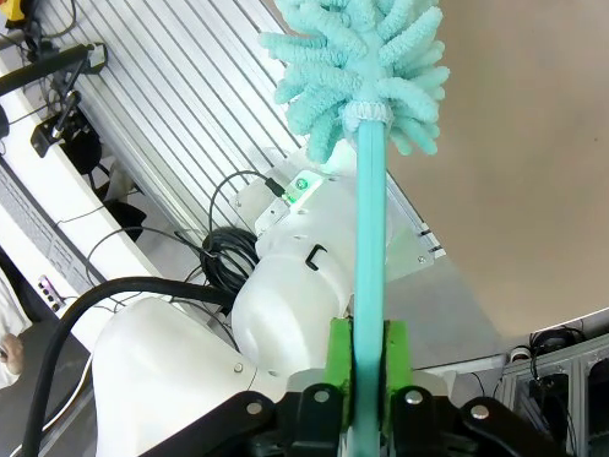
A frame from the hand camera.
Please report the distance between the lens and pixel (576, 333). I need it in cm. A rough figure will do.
111 centimeters.
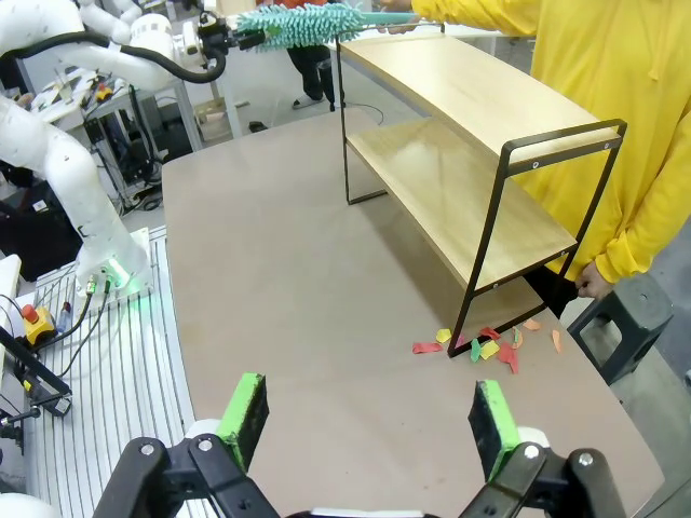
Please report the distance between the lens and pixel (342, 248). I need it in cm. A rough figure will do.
73 centimeters.
